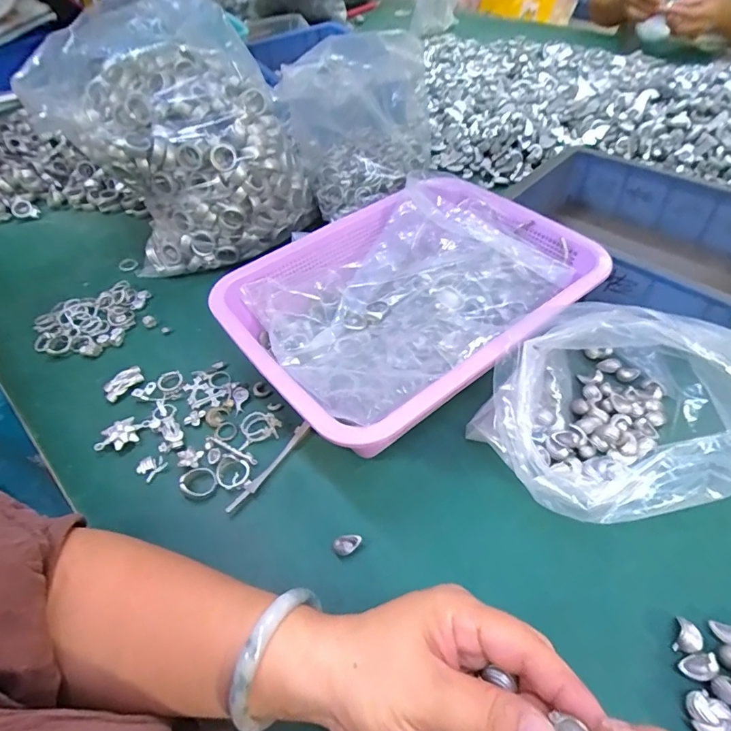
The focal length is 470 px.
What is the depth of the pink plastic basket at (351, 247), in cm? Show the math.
Edge pixels: (282, 399), (532, 210)
Actual size ~ 28.7 cm
Size in pixels = sqrt((532 - 282)**2 + (399 - 210)**2) = 313 px
Distance = focal length * actual size / size in pixels = 470 * 28.7 / 313 = 43.1 cm
